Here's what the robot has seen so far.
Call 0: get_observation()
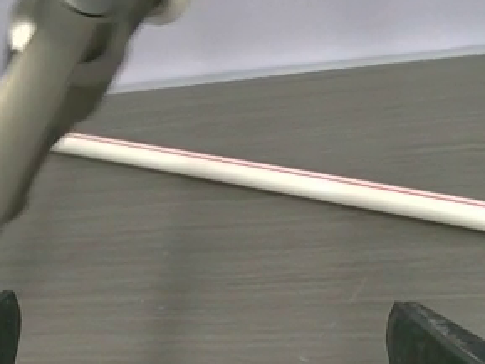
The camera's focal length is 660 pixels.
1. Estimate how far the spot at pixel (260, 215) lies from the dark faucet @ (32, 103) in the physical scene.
0.516 m
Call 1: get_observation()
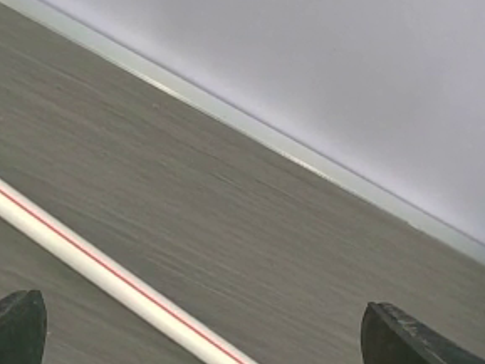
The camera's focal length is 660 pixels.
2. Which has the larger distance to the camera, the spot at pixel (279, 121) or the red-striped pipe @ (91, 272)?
the spot at pixel (279, 121)
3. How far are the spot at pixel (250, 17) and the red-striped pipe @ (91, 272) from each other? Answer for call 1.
0.263 m
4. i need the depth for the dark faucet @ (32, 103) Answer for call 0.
0.138 m
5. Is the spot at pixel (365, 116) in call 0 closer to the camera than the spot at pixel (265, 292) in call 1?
no
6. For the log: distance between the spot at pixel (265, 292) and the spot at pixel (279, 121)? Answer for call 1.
0.183 m
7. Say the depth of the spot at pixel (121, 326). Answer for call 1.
0.540 m
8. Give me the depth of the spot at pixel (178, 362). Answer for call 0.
0.548 m
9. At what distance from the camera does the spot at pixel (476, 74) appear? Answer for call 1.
0.563 m
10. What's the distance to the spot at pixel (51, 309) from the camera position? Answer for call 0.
0.617 m
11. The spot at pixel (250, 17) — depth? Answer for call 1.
0.596 m
